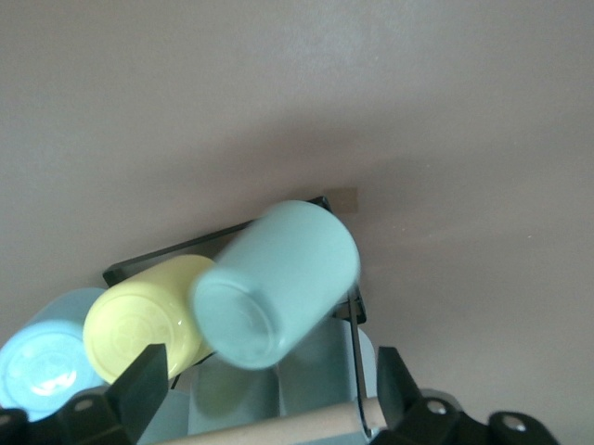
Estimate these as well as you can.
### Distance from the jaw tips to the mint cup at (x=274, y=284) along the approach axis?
I'd say 2.2 cm.

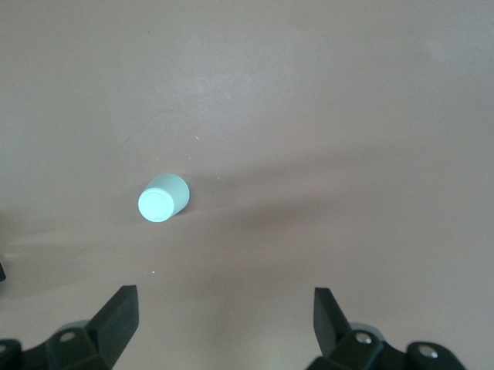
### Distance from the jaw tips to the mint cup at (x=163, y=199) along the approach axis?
I'd say 29.8 cm.

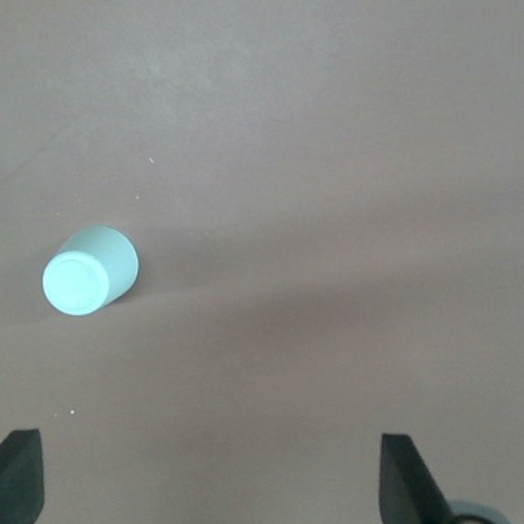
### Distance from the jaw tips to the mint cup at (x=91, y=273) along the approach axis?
I'd say 31.6 cm.

